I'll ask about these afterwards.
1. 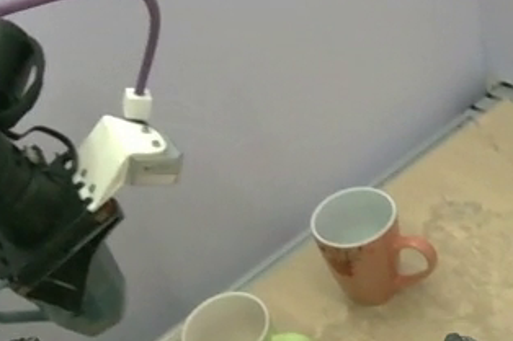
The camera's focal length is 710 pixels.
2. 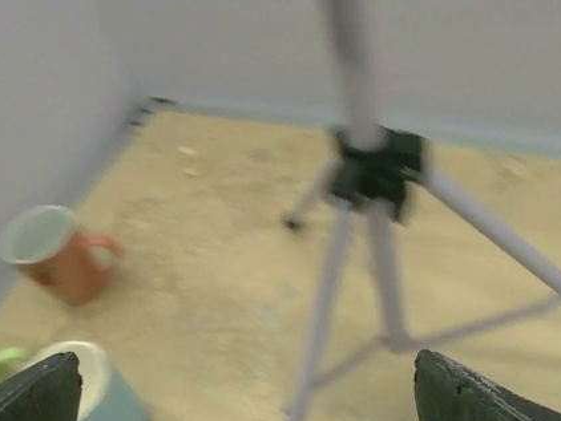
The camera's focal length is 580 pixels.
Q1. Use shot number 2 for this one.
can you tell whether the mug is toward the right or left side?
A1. Left.

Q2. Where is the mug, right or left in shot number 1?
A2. Right.

